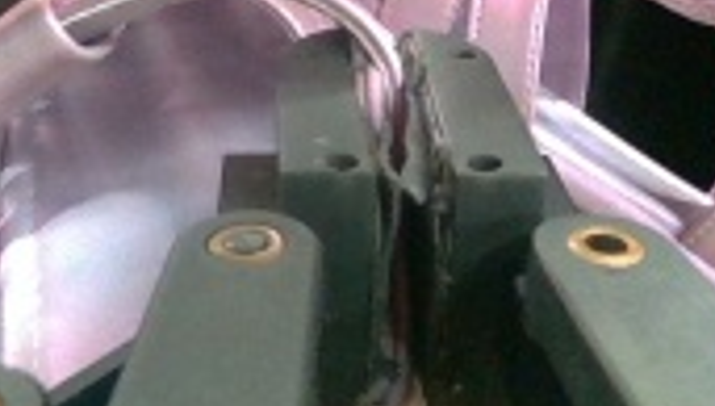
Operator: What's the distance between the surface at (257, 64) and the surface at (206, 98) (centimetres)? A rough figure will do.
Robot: Close to 1 cm.
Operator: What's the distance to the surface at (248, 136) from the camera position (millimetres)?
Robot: Estimated at 136 mm.
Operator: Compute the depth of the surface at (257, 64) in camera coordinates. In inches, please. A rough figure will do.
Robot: Estimated at 5 in.
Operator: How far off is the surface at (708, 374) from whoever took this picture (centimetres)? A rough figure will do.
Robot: Depth: 6 cm.
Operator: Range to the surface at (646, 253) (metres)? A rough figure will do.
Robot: It's roughly 0.07 m from the lens.
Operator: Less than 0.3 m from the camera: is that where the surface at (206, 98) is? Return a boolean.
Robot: True
